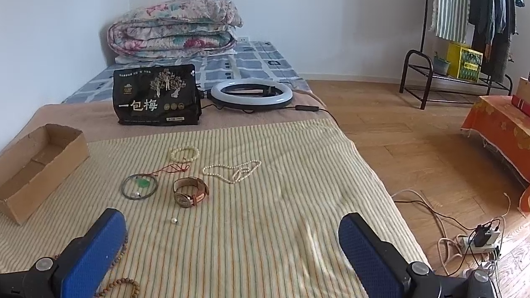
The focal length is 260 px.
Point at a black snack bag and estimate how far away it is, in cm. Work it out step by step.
Position in the image: (154, 95)
Opposite edges: (154, 66), (158, 125)
Apparent span = √((158 - 154)² + (125 - 66)²) = 59 px
True span ≈ 15.5 cm
Distance from the camera = focal length · true span / apparent span = 260 · 15.5 / 59 = 68.3 cm
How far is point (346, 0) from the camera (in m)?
1.63
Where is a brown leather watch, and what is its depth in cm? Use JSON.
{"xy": [186, 201], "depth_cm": 40.9}
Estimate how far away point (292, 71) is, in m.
1.12
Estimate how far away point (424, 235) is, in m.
0.66
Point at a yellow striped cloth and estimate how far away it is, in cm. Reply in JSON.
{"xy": [252, 294], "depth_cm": 27.7}
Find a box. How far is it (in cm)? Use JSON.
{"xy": [19, 180], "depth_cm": 44.5}
